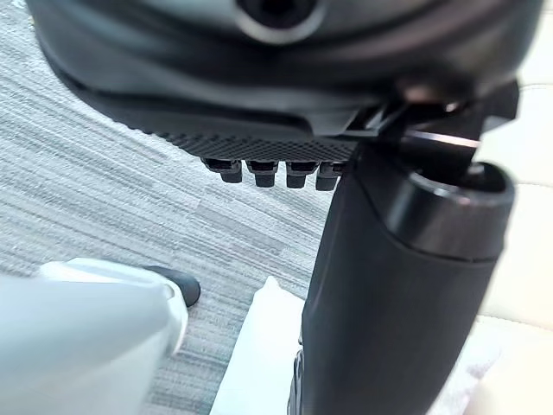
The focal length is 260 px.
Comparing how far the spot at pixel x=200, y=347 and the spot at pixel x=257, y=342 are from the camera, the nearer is the spot at pixel x=257, y=342.
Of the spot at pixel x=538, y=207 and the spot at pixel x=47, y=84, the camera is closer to the spot at pixel x=538, y=207.
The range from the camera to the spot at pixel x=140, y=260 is 0.486 meters.
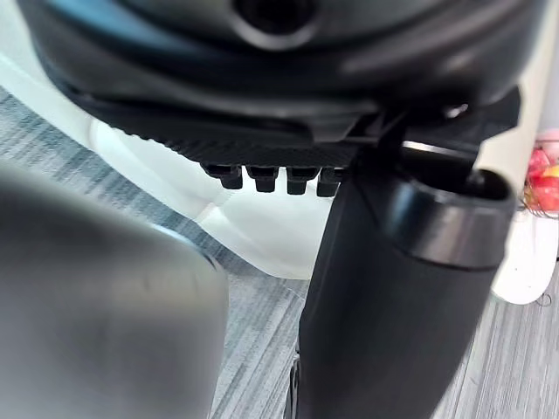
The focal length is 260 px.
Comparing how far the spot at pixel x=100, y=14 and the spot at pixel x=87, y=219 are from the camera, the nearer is the spot at pixel x=100, y=14.
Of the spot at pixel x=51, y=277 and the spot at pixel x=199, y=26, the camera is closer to the spot at pixel x=199, y=26.
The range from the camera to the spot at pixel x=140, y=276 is 0.138 meters.
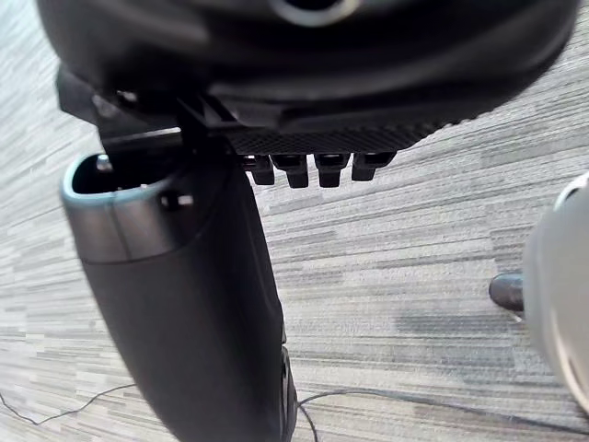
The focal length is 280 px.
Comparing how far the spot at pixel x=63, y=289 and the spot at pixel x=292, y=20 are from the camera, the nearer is the spot at pixel x=292, y=20.
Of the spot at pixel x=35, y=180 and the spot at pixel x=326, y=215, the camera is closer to the spot at pixel x=326, y=215.
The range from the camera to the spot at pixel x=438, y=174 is 0.606 meters.
